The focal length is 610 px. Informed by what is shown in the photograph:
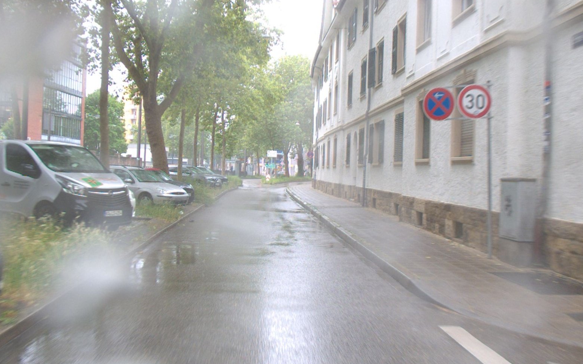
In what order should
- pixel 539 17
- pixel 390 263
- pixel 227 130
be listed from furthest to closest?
pixel 227 130, pixel 539 17, pixel 390 263

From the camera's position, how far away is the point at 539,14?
10.4 meters

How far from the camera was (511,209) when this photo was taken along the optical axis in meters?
10.3

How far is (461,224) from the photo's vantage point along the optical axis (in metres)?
13.4

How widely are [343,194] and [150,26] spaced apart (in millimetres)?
13672

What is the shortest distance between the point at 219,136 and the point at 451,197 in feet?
169

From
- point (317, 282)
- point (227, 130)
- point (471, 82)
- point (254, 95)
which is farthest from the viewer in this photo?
point (227, 130)

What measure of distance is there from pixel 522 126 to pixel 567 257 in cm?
256

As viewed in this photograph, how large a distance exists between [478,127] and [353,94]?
18.5 m

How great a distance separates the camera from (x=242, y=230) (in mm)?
14744

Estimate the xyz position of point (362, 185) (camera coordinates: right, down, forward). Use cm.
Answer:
(318, 15, 2733)

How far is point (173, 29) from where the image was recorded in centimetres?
2829

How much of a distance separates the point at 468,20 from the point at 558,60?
11.4ft

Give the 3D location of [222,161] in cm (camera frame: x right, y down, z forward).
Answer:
(-733, -205, 6410)

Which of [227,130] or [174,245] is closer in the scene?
[174,245]

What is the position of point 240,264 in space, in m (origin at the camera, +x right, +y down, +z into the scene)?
(-0.79, 1.21, 9.30)

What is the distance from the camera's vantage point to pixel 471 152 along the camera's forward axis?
41.4 ft

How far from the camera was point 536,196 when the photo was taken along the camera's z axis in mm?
9965

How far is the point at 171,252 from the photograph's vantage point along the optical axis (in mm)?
10485

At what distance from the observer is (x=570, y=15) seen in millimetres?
9226

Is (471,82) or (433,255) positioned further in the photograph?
(471,82)

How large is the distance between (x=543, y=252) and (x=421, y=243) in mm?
2408

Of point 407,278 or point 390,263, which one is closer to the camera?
point 407,278
